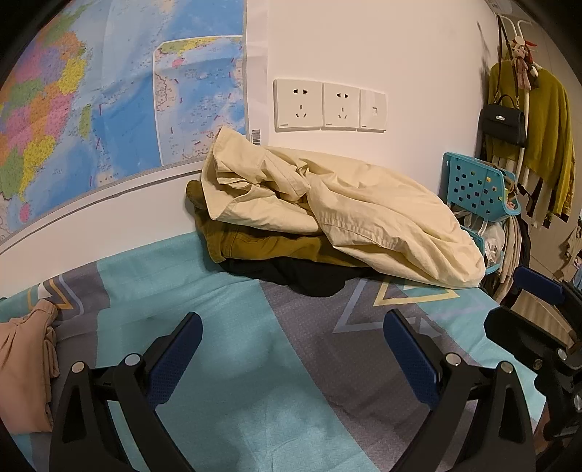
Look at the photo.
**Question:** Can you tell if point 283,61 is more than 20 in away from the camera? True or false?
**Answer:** false

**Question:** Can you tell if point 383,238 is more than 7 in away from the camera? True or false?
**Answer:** true

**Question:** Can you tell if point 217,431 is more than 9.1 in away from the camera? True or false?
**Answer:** false

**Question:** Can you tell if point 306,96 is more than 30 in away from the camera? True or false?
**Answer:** false

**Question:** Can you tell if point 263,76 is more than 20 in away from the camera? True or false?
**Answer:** false

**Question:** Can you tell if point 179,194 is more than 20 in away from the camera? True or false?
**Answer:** false

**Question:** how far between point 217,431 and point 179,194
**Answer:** Straight line: 12.3 in.

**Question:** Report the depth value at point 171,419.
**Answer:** It's 5.7 in away.

